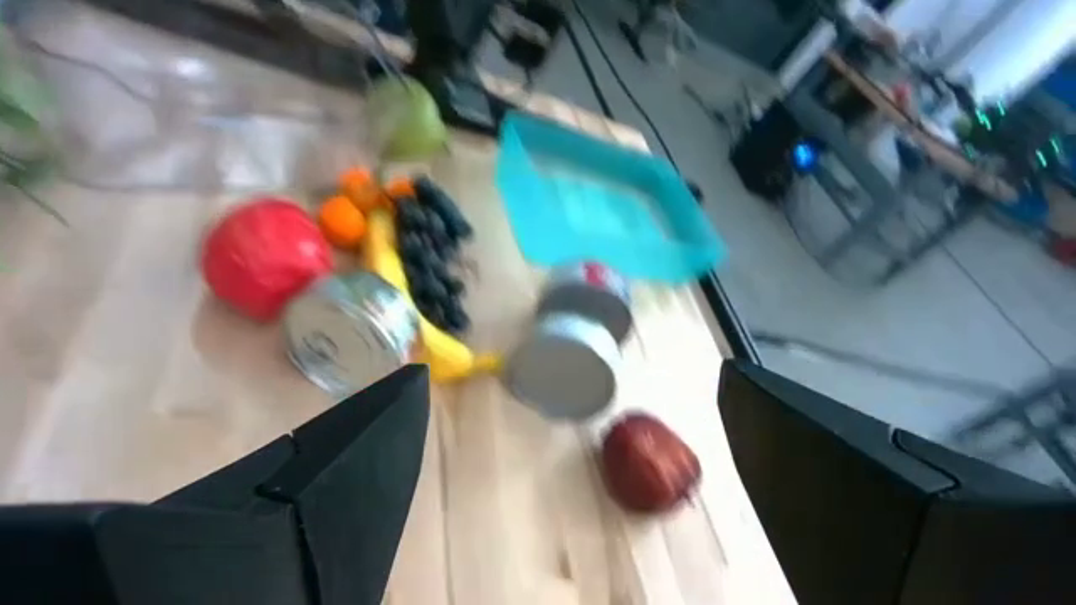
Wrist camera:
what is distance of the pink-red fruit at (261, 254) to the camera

approximately 336 millimeters

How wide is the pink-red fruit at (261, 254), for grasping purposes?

approximately 77 millimeters

